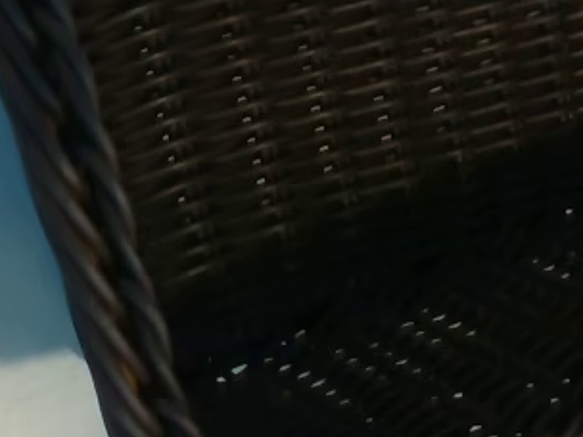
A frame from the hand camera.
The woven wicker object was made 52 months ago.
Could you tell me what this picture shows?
It shows a close-up of the inside of a dark brown woven wicker object, like a basket, with a thick twisted rim and a blue and whitish background at the left.
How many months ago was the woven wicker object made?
It was made 52 months ago.
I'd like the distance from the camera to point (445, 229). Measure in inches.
11.0 in
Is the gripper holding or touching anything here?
No gripper is visible, so I can't see it holding or touching anything.
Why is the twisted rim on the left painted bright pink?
It isn't pink; it's dark brown.
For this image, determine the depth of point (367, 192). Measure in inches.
10.5 in
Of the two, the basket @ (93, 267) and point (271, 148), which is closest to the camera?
The basket @ (93, 267)
